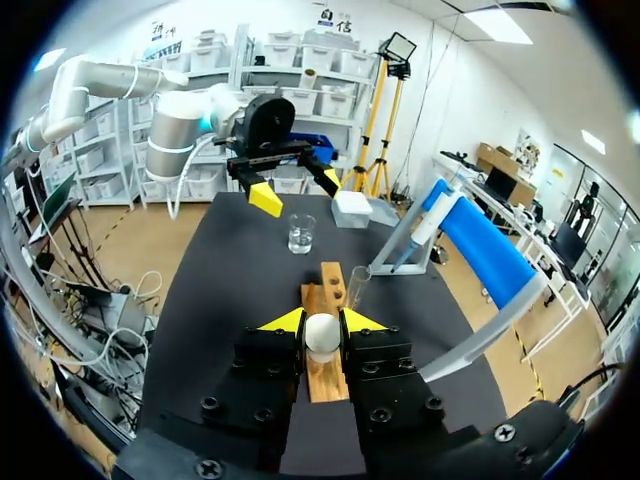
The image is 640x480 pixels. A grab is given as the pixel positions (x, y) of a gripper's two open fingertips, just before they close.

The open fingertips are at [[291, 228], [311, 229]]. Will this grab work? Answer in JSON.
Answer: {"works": false, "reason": "too_narrow"}

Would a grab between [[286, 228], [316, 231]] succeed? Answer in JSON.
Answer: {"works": true}

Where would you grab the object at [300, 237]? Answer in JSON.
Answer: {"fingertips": [[285, 229], [317, 232]]}

